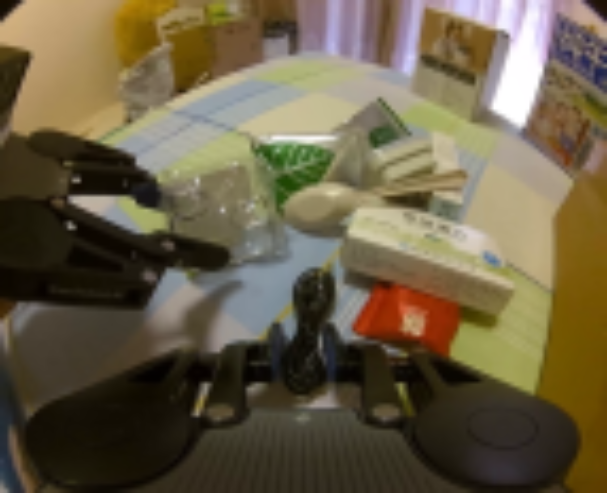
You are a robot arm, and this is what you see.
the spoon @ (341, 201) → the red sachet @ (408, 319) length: 9.4 centimetres
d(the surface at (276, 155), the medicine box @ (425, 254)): 14.5 centimetres
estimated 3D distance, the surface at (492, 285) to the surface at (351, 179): 14.5 centimetres
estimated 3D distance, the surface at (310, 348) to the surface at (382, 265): 7.4 centimetres
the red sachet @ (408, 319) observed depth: 15.6 centimetres
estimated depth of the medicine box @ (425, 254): 16.1 centimetres
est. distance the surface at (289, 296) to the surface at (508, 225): 23.3 centimetres
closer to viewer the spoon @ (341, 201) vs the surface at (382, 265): The surface at (382, 265)
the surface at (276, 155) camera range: 22.7 centimetres
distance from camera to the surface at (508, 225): 23.5 centimetres
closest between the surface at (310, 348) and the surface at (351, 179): The surface at (310, 348)
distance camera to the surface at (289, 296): 18.8 centimetres
